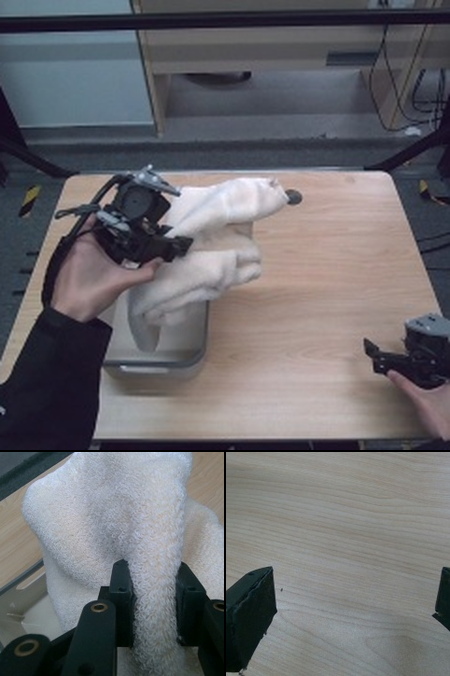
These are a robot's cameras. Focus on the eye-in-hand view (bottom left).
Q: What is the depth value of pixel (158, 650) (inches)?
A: 3.1in.
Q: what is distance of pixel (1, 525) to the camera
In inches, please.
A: 18.3in.
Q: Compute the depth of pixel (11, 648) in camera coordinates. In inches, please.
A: 2.3in.
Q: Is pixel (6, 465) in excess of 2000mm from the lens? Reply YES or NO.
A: NO.
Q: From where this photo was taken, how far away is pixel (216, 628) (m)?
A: 0.059m.
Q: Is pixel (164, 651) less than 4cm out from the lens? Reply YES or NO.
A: NO.
